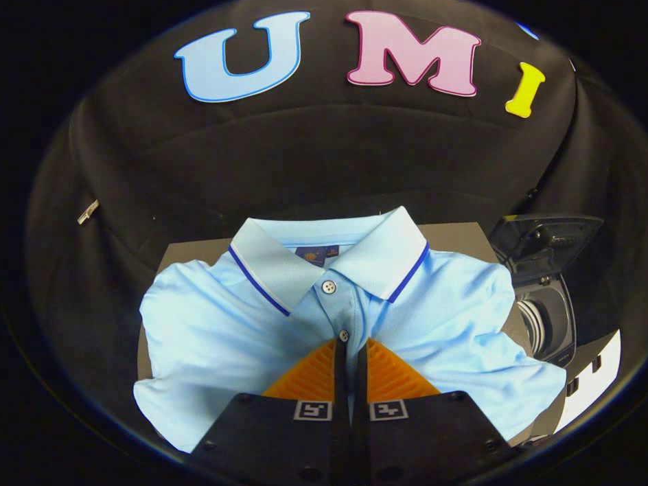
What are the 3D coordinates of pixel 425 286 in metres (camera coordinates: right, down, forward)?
(0.076, 0.038, 0.154)

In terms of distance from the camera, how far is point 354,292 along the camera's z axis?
159 mm

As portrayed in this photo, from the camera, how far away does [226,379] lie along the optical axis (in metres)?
0.120

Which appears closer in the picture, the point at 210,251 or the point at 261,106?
the point at 210,251

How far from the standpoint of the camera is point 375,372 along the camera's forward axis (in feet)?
0.301

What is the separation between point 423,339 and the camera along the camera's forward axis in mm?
125

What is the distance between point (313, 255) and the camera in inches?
7.74

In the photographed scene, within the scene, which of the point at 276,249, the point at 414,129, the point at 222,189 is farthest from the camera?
the point at 222,189

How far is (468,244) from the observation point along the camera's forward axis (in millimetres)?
199

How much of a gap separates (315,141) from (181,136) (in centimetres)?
38.5

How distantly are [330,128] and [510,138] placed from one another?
0.622m

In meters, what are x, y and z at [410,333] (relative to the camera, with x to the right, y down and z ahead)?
(0.056, 0.068, 0.129)

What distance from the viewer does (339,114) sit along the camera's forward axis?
48.1cm

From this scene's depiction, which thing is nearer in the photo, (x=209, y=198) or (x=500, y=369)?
(x=500, y=369)

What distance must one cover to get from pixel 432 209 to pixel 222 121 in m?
0.789

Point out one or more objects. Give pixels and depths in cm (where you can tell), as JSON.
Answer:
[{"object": "grey-brown flat table", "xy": [458, 236], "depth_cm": 20.8}, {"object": "small dark top-loading washing machine", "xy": [551, 325]}]

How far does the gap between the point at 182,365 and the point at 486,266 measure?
270 millimetres

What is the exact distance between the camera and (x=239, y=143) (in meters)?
0.520
